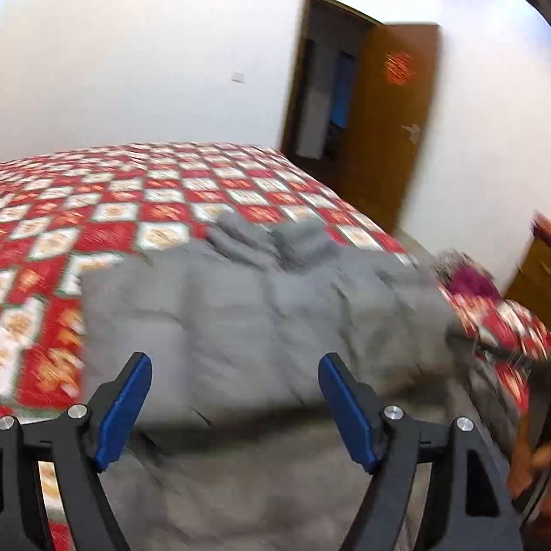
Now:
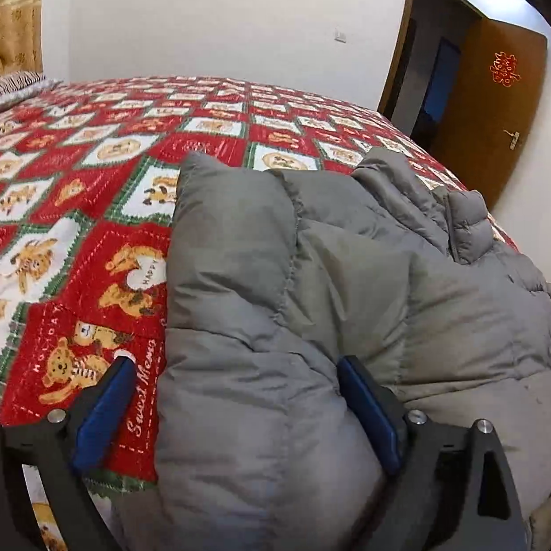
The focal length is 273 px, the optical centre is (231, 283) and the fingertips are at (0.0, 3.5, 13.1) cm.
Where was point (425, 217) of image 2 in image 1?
[256, 253]
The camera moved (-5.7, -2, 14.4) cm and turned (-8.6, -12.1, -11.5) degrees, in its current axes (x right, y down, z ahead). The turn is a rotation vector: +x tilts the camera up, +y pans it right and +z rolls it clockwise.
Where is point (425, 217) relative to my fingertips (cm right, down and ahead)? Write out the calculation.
Match in image 1: (256, 253)
Lens distortion: too large to triangulate
Depth by eye ≈ 22.9 cm
Right of the camera ≈ 20.5 cm
Down from the camera ≈ -6.9 cm
Offset = (right, down, depth) - fingertips = (20.5, -6.9, 22.9) - (0.0, 3.5, 13.1) = (20.5, -10.4, 9.8) cm
Between the fingers? no
